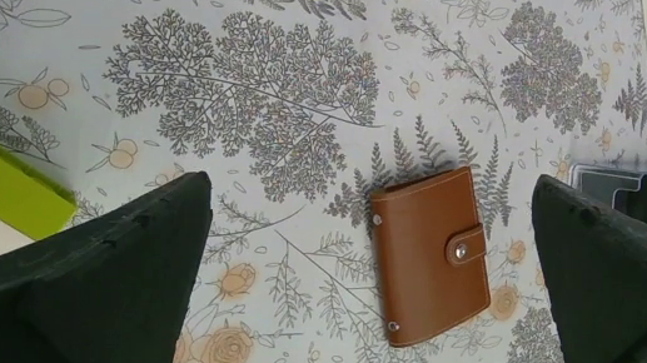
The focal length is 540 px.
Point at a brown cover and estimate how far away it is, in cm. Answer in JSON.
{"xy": [424, 209], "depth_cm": 34.5}
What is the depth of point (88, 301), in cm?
8.6
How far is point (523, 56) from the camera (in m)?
0.41
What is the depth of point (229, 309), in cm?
29.9
